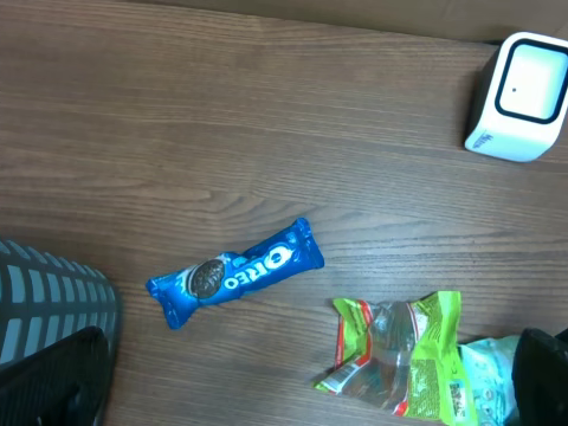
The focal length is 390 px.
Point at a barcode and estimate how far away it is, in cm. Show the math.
Position in the image: (342, 374)
Edges: (329, 388), (351, 363)
Apparent span = √((351 - 329)² + (388 - 363)²) = 33 px
Physical span ≈ 3.5 cm
Distance from the camera = focal length · physical span / apparent span = 390 · 3.5 / 33 = 41.4 cm
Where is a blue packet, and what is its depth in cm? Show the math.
Position in the image: (213, 283)
Edges: (161, 304), (313, 240)
Apparent span = √((313 - 161)² + (304 - 240)²) = 165 px
Physical span ≈ 18.2 cm
Distance from the camera = focal length · physical span / apparent span = 390 · 18.2 / 165 = 43.0 cm
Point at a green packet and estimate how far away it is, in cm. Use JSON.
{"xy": [400, 370], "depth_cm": 38.0}
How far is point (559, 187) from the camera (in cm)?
47.9
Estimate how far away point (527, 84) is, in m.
0.424
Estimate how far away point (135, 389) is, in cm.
43.0
